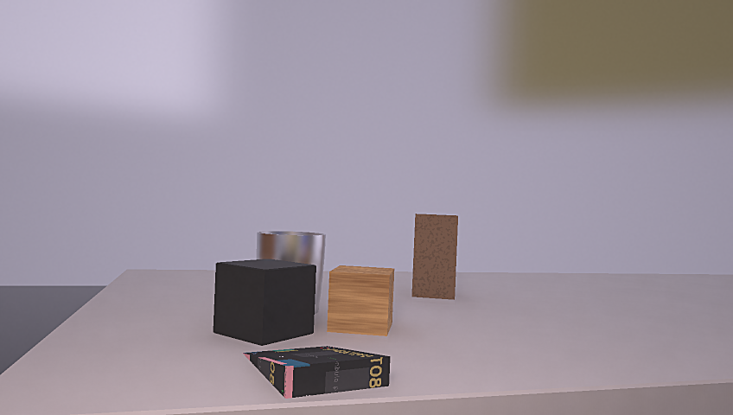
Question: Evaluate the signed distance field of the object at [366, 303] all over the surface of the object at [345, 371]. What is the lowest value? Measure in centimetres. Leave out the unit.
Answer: 5

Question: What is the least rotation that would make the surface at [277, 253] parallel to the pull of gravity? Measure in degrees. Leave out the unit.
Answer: 1

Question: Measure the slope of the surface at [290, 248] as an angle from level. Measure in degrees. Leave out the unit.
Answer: 89

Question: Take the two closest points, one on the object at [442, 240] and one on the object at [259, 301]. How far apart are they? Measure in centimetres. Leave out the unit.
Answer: 23

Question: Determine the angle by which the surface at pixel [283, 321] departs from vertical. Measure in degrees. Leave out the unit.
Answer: 0

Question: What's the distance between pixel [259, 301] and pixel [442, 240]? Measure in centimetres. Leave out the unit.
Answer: 31

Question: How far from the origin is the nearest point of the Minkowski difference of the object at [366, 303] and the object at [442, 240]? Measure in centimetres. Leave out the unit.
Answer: 16

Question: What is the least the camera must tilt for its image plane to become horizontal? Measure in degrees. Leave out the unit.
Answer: 90

